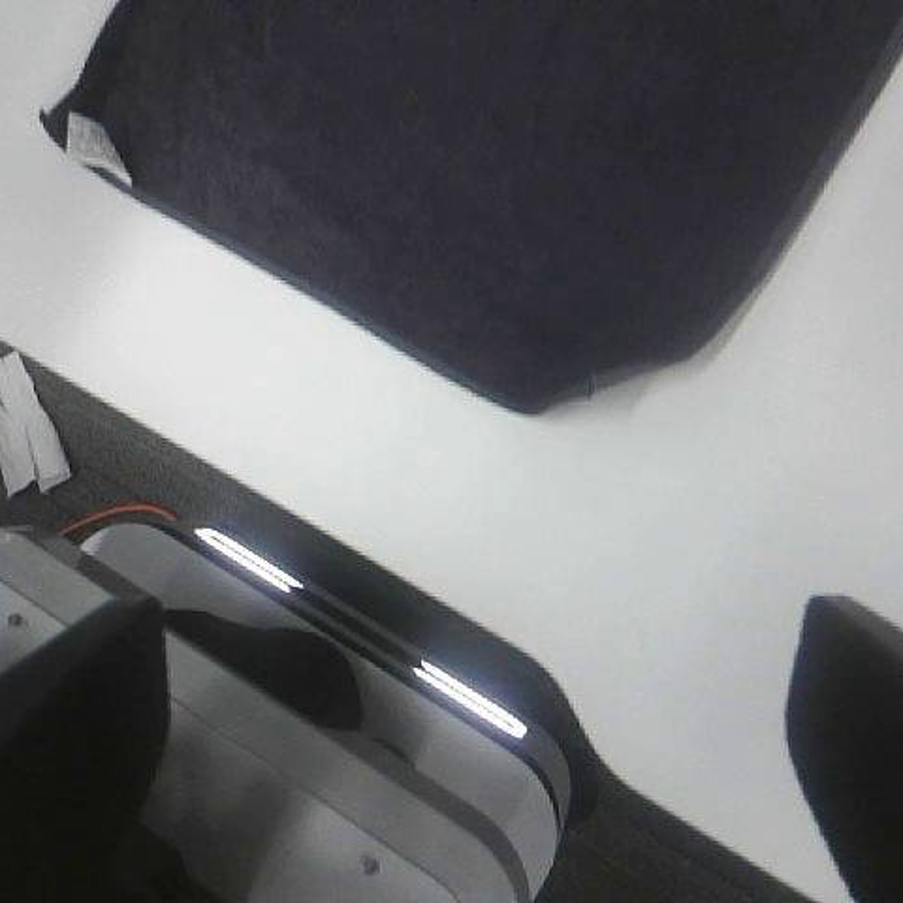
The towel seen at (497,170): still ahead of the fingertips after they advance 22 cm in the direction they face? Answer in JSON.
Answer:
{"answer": true}
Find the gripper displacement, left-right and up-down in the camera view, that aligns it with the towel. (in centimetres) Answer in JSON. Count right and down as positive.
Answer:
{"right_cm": 1.5, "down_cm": -2.6}
